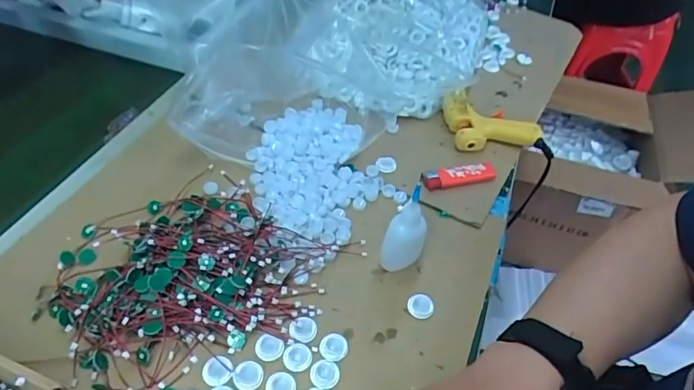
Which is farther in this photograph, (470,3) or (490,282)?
(470,3)

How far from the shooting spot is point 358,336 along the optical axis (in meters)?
0.40

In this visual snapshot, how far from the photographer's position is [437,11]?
69.4 centimetres

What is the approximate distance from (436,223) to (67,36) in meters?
0.58

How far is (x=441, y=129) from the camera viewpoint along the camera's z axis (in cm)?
57.7

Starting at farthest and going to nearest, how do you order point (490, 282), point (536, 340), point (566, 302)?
point (490, 282) > point (566, 302) > point (536, 340)

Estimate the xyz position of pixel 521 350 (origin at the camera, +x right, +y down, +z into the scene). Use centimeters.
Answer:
(13.0, 11.5, 35.0)

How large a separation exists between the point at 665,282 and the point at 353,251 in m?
0.27

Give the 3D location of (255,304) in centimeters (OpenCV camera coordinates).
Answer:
(-7.8, 9.4, 40.3)

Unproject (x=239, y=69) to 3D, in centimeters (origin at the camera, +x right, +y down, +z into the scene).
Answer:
(-12.3, -14.5, 54.3)

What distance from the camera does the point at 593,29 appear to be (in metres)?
1.28

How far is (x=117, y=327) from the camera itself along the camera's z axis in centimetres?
37.5

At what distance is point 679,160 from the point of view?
107.6cm

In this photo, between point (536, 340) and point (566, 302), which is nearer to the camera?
point (536, 340)

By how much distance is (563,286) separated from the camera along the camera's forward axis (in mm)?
396

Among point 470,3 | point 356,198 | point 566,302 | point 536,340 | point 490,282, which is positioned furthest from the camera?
point 470,3

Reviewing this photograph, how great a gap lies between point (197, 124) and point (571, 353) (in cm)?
40.2

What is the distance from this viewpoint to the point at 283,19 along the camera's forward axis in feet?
2.01

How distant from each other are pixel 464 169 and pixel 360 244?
150 millimetres

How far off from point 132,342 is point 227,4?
1.460 feet

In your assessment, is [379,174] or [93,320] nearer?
[93,320]

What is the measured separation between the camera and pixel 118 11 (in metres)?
0.60

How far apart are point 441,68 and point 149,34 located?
37.0 centimetres
